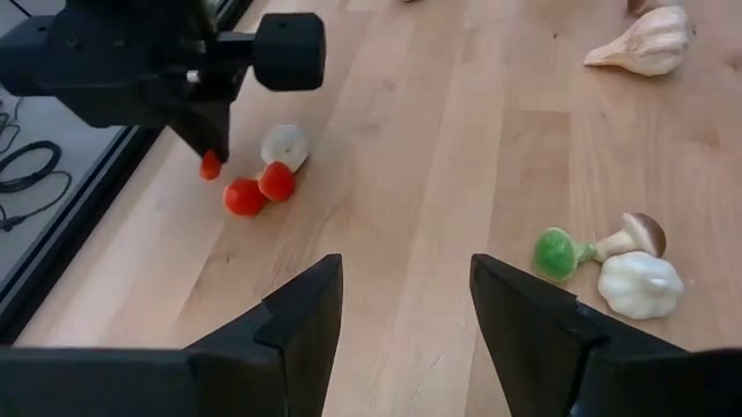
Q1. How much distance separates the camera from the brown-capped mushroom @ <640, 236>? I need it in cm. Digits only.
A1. 20.3

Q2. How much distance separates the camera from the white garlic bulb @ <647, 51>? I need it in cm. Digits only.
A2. 27.0

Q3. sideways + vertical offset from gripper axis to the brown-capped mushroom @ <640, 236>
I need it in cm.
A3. right 13.5, down 2.7

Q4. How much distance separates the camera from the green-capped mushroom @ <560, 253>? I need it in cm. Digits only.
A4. 20.7

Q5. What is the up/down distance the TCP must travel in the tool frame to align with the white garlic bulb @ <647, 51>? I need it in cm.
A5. up 7.3

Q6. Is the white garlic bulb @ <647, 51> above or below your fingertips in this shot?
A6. above

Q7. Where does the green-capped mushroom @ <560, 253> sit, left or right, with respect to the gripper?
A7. right

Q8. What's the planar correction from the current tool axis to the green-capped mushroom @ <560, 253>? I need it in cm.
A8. right 9.3, down 3.7

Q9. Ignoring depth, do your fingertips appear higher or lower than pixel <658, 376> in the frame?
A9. higher

